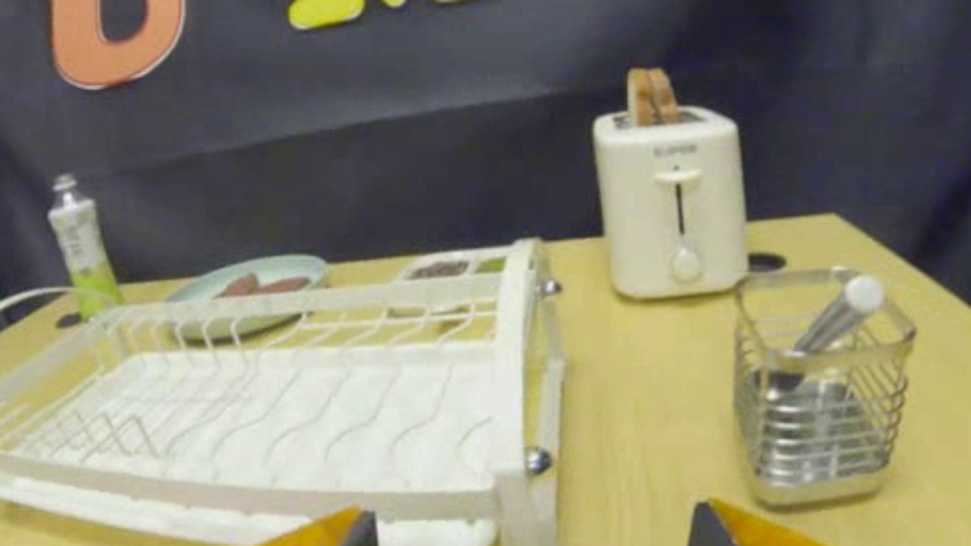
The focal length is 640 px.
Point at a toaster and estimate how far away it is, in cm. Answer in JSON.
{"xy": [668, 167], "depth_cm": 51.3}
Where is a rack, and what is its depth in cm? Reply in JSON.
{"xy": [227, 415], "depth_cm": 41.5}
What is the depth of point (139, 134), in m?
0.842
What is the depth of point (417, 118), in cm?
83.5
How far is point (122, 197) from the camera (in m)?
0.875
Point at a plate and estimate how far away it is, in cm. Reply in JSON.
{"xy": [288, 267], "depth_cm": 81.2}
